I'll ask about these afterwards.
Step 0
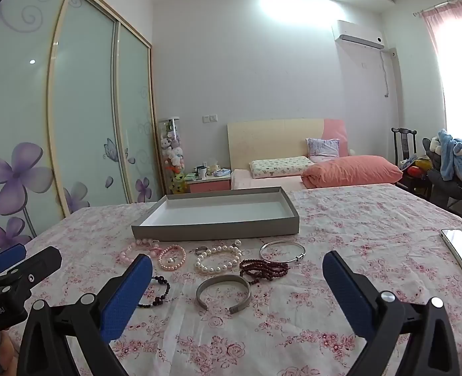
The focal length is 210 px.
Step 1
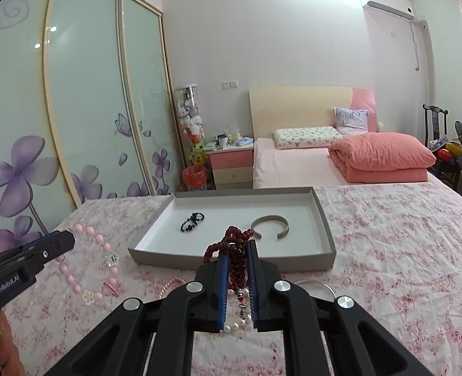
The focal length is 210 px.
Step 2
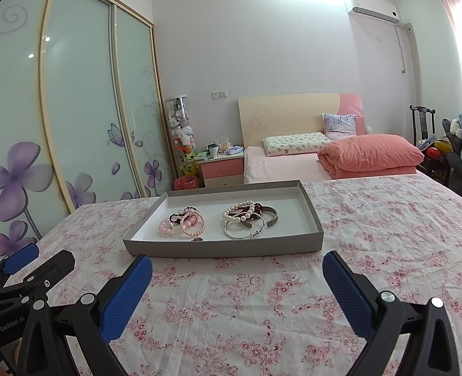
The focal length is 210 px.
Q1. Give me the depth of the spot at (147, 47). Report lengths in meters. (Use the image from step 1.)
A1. 1.60 m

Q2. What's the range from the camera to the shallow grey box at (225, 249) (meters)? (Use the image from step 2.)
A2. 0.28 m

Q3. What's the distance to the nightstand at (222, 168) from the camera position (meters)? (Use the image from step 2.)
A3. 2.11 m

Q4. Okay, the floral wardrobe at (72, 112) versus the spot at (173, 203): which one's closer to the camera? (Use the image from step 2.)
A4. the spot at (173, 203)

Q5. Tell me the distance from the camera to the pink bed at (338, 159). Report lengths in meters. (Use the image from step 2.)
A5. 1.11 m

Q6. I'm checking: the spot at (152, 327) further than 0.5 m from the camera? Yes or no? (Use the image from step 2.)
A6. no

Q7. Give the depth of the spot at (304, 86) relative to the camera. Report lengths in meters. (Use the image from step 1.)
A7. 1.93 m

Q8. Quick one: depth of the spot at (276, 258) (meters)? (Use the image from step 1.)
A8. 0.25 m

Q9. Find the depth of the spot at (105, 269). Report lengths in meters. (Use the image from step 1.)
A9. 0.31 m

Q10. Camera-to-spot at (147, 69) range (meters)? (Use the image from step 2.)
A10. 1.86 m

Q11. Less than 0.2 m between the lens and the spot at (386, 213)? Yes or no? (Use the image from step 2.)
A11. no

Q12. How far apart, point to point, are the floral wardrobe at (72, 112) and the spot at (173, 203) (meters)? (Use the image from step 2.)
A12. 1.07 m

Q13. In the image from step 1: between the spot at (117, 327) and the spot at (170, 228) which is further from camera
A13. the spot at (170, 228)

